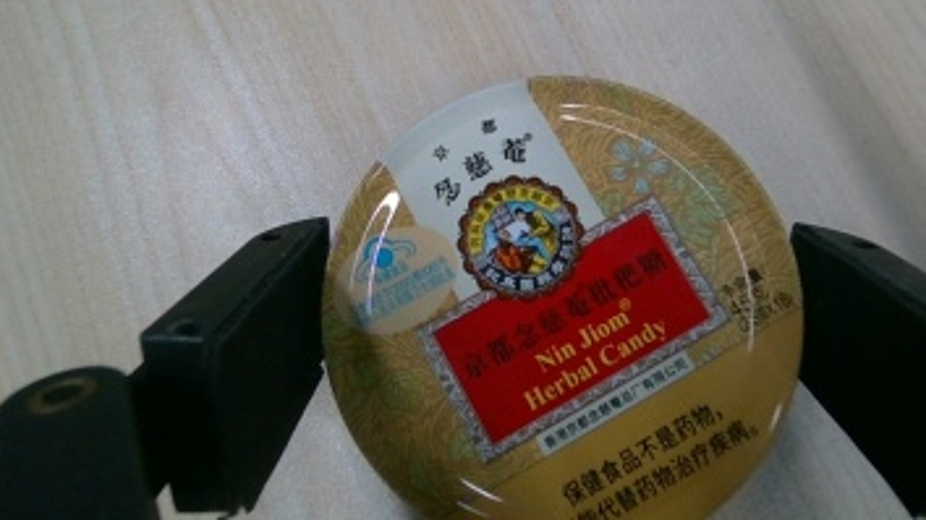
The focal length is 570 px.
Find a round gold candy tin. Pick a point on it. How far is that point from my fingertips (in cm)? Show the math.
Where the fingertips would meet: pixel (543, 239), depth ≈ 11.2 cm
Round gold candy tin: pixel (563, 301), depth ≈ 8.2 cm
Forward = object depth − fingertip depth = 8.2 − 11.2 = -3.0 cm
Right of the fingertips ≈ 0.1 cm
Down from the fingertips ≈ 0.7 cm
Total distance = √(forward² + right² + down²) = √((-3.0)² + 0.1² + 0.7²) = 3.1 cm
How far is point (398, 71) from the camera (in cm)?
11.4
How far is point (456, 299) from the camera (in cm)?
8.2
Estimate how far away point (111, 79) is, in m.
0.116
